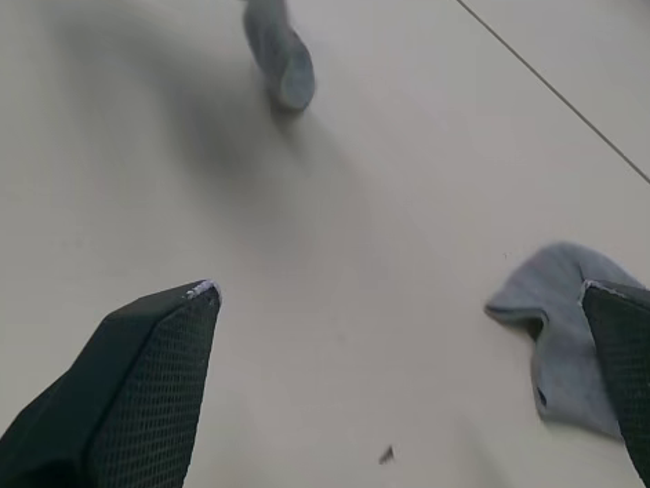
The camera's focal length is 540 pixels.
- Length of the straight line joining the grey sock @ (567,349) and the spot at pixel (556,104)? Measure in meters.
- Straight line: 0.192m.
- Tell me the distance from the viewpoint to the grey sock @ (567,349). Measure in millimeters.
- Somewhere near 205mm.
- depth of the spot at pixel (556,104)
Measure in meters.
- I'd estimate 0.335m.
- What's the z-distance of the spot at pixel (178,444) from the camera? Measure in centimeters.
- I'd say 8.4cm.
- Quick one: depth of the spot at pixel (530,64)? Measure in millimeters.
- 365mm from the camera.
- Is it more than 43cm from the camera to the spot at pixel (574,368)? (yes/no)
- No.
